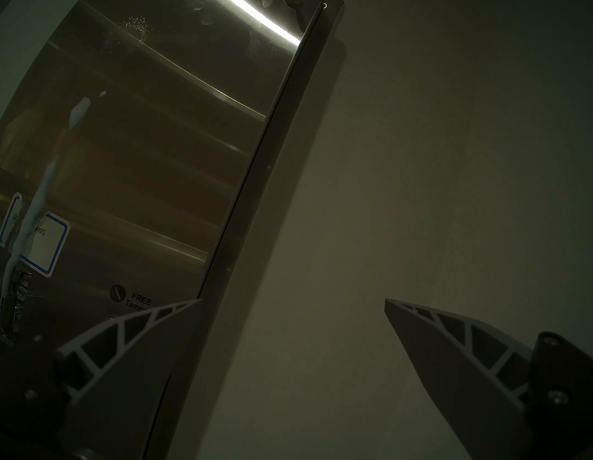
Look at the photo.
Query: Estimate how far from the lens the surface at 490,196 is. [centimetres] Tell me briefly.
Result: The surface at 490,196 sits 34.3 cm from the camera.
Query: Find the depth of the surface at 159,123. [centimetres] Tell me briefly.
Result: Measured from the camera, the surface at 159,123 is 25.2 cm away.
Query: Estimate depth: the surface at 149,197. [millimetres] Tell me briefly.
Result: From the viewpoint of this photo, the surface at 149,197 is 244 mm away.
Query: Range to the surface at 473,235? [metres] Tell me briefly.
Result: In camera coordinates, the surface at 473,235 has a depth of 0.334 m.
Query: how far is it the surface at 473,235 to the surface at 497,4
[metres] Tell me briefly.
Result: The distance of the surface at 473,235 from the surface at 497,4 is about 0.475 m.
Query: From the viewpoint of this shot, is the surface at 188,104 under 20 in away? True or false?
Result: true
